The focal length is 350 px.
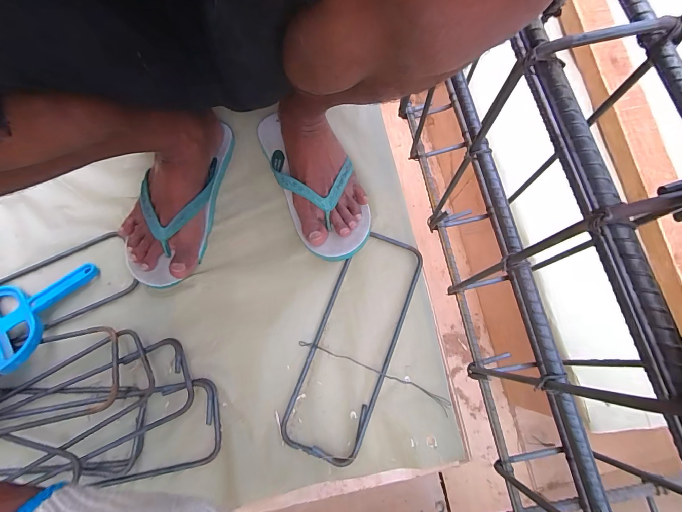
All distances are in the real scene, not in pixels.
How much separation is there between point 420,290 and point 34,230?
563 millimetres

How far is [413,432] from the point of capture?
0.431 m

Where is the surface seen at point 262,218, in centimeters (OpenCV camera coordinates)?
(-11.7, -5.6, 52.3)

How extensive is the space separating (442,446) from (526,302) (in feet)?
0.832

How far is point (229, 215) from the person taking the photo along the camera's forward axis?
1.720 ft

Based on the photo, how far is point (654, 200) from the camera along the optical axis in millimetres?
173

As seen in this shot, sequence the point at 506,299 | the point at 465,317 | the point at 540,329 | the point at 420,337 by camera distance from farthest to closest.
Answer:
the point at 506,299
the point at 420,337
the point at 465,317
the point at 540,329

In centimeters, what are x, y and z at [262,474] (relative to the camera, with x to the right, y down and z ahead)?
(-9.3, 25.9, 41.8)

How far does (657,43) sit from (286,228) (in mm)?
422

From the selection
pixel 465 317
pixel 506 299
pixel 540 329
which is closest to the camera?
pixel 540 329

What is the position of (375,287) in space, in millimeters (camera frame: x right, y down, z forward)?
(48, 43, 487)

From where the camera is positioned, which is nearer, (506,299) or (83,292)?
(83,292)

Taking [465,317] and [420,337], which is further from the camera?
[420,337]

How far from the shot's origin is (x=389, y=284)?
1.599 feet

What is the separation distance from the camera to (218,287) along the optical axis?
48.1cm

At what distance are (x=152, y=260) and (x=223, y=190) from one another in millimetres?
142

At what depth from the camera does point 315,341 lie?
1.527ft

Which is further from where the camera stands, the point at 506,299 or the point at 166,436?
the point at 506,299

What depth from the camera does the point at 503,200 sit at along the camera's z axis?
285 mm

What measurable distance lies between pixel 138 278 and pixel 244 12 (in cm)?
37.5

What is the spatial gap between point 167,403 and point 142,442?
1.94 inches

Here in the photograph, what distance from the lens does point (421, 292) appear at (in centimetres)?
49.3

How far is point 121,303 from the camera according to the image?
48.4cm
